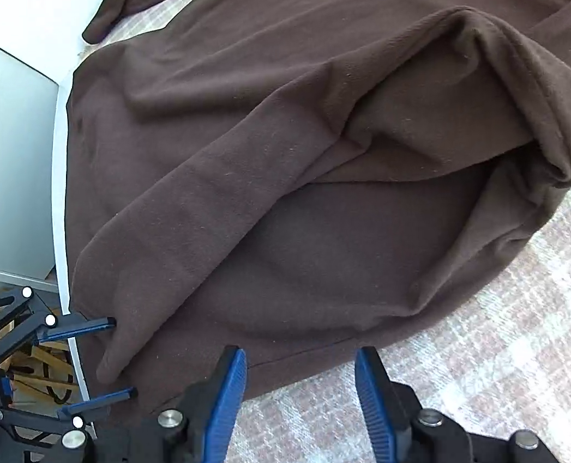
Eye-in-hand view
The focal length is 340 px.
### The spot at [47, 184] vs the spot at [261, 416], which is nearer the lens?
The spot at [261, 416].

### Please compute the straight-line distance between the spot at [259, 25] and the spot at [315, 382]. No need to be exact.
24 cm.

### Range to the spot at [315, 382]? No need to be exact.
14 cm.

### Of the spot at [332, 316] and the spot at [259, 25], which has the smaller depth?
The spot at [332, 316].

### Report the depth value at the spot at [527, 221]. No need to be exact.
11 cm.

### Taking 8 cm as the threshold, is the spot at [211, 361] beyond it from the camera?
Yes.

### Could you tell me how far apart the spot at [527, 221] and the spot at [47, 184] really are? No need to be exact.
73 cm.

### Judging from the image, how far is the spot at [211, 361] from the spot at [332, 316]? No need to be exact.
7 cm.

